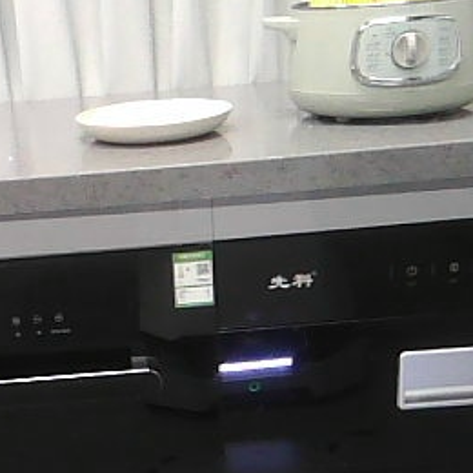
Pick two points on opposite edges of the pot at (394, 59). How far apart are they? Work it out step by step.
True span ≈ 12.3 cm
Edges: (390, 2), (399, 115)
Span in the image = sqrt((399 - 390)^2 + (115 - 2)^2) = 113 px
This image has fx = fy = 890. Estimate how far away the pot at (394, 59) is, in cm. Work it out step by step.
Distance = focal length * true span / span in the image = 890 * 12.3 / 113 = 96.9 cm
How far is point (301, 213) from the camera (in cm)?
97.6
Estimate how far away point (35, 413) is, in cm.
105.5
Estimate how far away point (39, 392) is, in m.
1.033
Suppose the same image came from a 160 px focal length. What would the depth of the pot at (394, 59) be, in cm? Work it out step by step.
Distance = focal length * true span / span in the image = 160 * 12.3 / 113 = 17.4 cm
